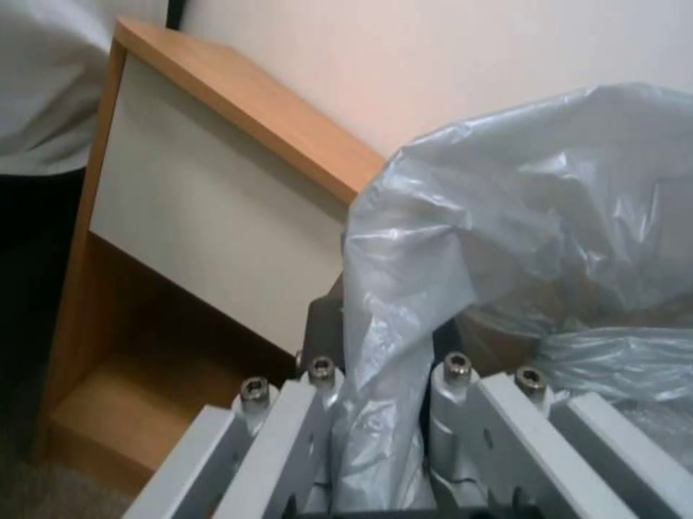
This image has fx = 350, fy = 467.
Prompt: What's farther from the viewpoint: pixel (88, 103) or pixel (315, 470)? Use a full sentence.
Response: As for pixel (88, 103) and pixel (315, 470), the farther away is pixel (88, 103).

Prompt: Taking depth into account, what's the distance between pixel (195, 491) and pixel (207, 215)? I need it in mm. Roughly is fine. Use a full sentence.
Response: distance from pixel (195, 491) to pixel (207, 215) is roughly 319 millimetres

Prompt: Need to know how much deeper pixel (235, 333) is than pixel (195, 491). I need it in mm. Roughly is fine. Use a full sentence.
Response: The range offset of pixel (235, 333) beyond pixel (195, 491) is 644 millimetres.

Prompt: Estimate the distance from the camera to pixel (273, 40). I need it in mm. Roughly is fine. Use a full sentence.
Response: The range from the camera to pixel (273, 40) is 614 millimetres.

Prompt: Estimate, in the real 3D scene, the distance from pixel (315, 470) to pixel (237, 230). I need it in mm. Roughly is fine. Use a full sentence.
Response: distance from pixel (315, 470) to pixel (237, 230) is roughly 302 millimetres

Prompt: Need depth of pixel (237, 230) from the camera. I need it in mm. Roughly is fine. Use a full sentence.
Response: Pixel (237, 230) appears at a camera distance of 366 millimetres.

